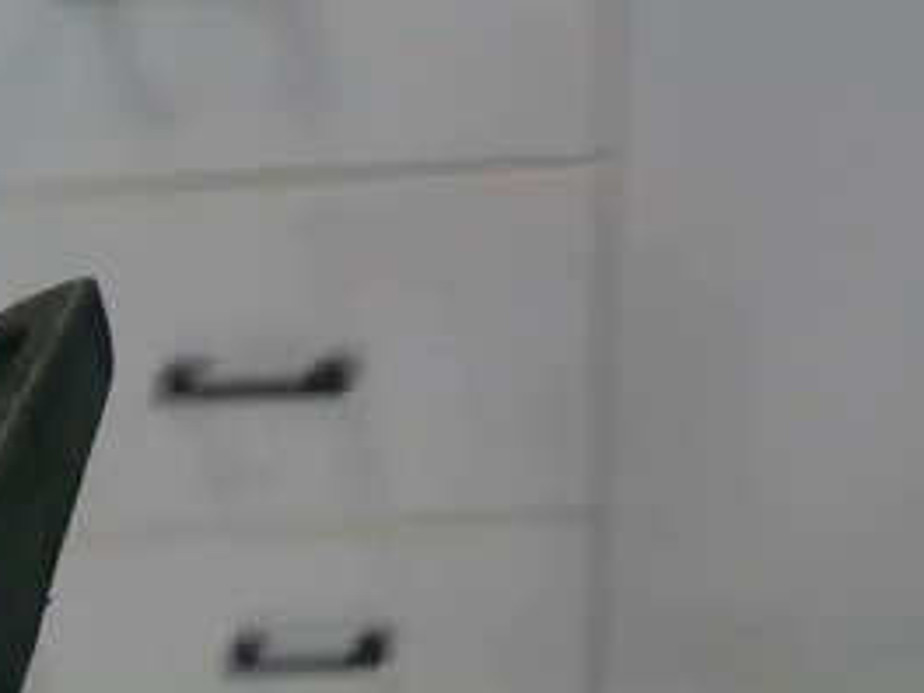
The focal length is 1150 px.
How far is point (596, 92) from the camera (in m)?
0.538
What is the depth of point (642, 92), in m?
0.538
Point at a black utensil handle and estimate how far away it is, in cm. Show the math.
Pixel: (295, 652)
Opposite edges: (228, 653), (389, 649)
Apparent size = √((389 − 228)² + (653 − 649)²) = 161 px
Physical size ≈ 10.5 cm
Depth = focal length × physical size ÷ apparent size = 1150 × 10.5 ÷ 161 = 75.0 cm
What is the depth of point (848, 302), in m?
0.609
